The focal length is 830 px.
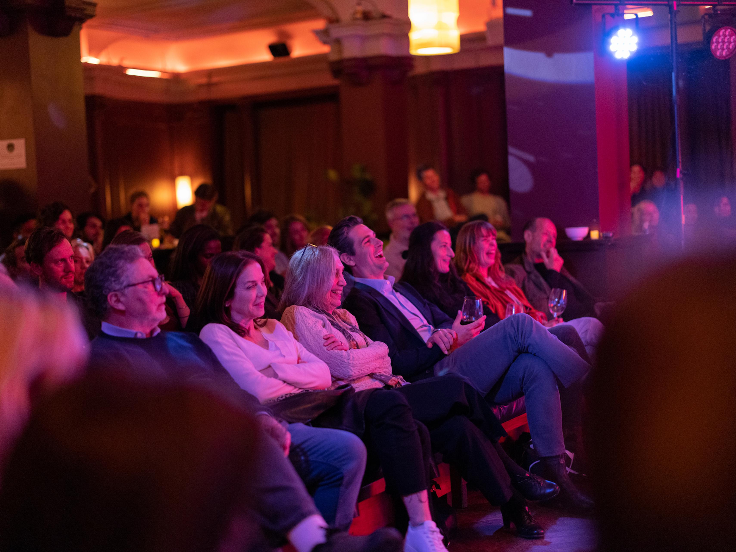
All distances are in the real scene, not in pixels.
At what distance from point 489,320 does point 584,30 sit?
252cm

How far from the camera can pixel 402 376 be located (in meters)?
3.39

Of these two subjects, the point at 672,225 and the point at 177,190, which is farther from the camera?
the point at 177,190

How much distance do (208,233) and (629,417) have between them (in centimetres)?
364

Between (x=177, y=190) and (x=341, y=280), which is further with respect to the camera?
(x=177, y=190)

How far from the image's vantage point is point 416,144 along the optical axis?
411 inches

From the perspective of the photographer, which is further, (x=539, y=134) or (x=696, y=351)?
(x=539, y=134)

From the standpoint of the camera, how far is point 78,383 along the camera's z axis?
136cm

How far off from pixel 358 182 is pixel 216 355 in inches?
253

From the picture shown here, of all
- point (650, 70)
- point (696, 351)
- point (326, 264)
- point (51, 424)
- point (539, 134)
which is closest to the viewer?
point (696, 351)

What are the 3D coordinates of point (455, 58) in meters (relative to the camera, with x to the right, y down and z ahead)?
(1.05, -2.63, 10.03)

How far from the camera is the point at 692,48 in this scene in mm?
8525

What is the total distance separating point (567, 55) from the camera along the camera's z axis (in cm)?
556

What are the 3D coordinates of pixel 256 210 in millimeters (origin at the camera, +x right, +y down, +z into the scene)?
(-884, -519, 6568)

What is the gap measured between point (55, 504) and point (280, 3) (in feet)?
30.2

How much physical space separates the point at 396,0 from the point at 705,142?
11.6 ft

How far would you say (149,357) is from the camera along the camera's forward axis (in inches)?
94.7

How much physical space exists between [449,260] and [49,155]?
12.4ft

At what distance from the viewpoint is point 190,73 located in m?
11.8

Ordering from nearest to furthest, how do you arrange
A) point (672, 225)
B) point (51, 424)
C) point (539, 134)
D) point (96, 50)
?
point (51, 424) → point (539, 134) → point (672, 225) → point (96, 50)

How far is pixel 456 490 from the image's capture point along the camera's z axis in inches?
132

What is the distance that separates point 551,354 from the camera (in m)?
3.33

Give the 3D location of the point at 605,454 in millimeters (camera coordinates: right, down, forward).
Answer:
(158, 119, 552)
